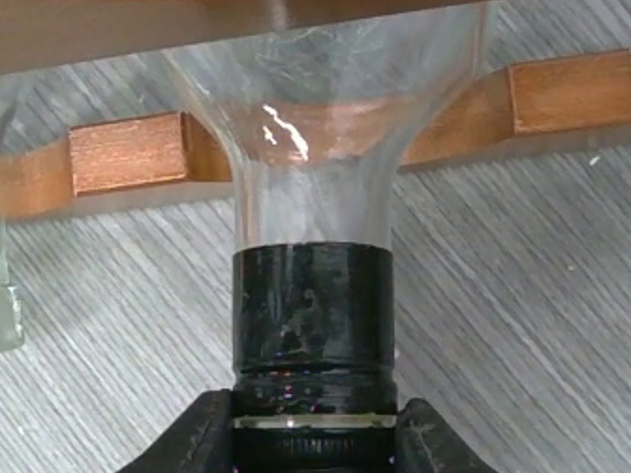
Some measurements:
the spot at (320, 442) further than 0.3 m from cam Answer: No.
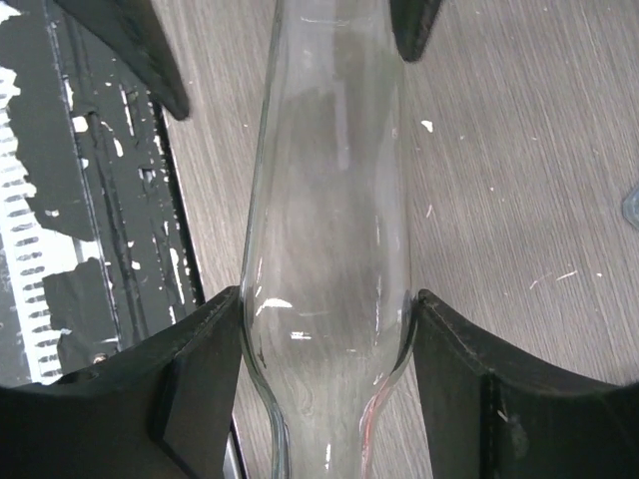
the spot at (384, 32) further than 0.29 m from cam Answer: No.
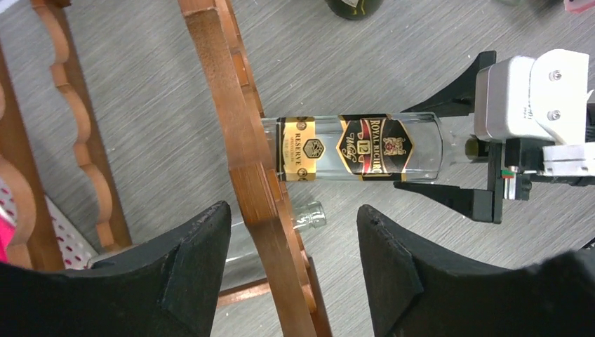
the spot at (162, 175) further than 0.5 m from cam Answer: No.
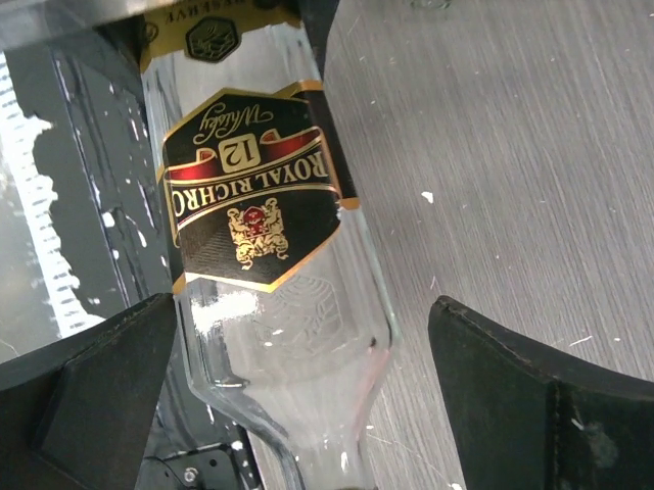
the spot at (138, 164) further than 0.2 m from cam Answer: Yes.
